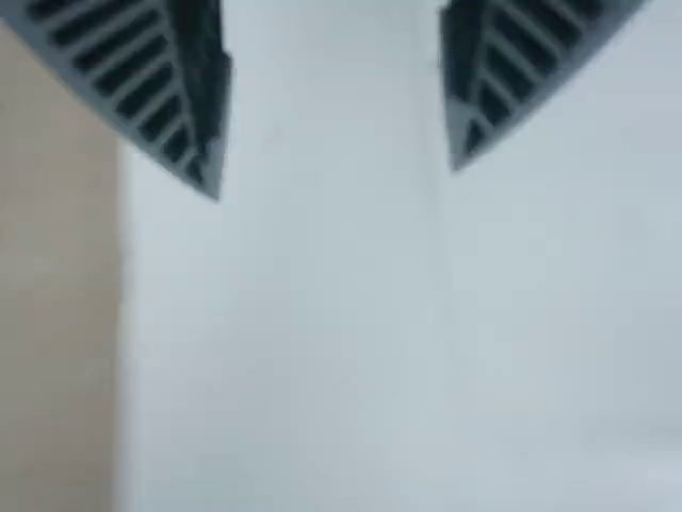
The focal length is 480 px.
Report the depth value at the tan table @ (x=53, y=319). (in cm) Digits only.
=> 31.6
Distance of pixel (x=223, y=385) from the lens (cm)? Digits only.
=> 31.0
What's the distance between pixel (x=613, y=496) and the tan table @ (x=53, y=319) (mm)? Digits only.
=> 369
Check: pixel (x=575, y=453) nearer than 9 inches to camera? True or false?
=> false
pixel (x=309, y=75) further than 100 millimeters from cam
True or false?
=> true
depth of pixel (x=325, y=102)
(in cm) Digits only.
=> 32.4
